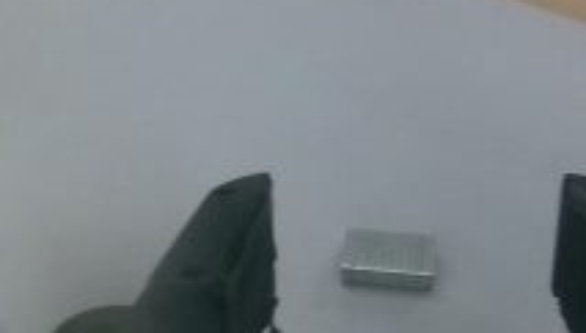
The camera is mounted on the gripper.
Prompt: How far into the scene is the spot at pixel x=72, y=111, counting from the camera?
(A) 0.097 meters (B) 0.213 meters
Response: B

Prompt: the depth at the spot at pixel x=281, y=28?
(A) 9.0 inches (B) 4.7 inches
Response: A

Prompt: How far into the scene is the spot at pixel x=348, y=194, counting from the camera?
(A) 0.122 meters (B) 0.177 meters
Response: B

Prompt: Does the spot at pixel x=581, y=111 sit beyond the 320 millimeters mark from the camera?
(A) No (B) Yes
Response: A

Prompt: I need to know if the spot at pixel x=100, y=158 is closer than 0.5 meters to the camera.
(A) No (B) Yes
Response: B

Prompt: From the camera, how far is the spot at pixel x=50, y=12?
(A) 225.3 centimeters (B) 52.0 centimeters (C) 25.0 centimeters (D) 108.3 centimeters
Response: C

